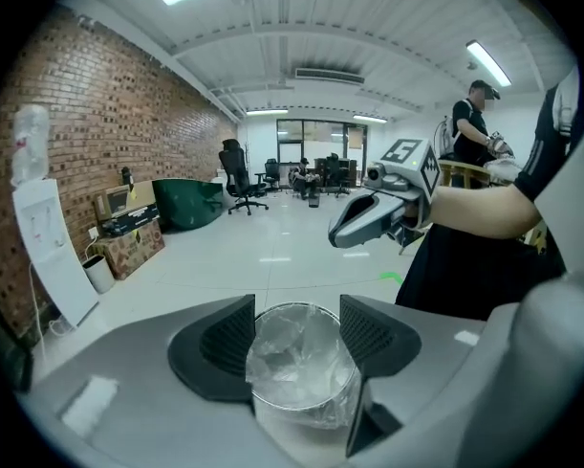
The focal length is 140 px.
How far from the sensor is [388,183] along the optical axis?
0.556ft

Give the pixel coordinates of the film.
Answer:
(298, 353)

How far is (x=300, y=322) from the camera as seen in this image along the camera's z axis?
0.347m

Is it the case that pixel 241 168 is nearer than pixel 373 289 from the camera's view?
No

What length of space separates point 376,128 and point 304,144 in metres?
2.736

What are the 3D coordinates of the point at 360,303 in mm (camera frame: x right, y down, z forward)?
(40, 41, 75)

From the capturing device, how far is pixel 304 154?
4.490m

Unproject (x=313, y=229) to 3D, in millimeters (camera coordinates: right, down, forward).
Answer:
(247, -54, 1604)

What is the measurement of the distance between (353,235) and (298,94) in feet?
14.284

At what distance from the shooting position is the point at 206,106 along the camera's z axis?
217.6cm

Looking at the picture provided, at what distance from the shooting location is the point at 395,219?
0.517 ft

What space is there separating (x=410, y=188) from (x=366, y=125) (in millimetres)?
6011

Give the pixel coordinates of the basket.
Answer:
(302, 411)

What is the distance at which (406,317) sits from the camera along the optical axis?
0.050 m

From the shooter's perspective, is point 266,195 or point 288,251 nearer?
point 288,251

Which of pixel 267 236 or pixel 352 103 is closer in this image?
pixel 267 236

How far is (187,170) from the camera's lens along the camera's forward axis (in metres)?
2.062

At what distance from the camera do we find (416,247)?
1127 mm

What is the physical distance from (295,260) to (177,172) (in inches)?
90.25
